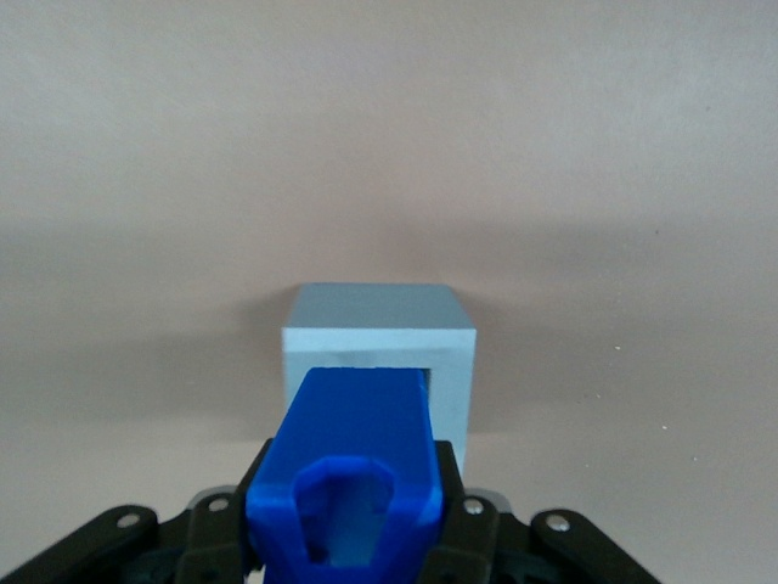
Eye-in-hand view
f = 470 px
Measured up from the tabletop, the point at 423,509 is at 0.201 m.
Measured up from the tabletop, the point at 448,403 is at 0.078 m.
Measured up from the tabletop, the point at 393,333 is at 0.079 m.
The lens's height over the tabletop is 0.283 m.
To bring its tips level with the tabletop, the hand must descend 0.149 m.
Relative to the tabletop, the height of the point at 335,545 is 0.196 m.
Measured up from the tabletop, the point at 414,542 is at 0.203 m.
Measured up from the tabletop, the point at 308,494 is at 0.189 m.
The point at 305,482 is 0.189 m above the tabletop.
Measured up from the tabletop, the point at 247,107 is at 0.000 m.
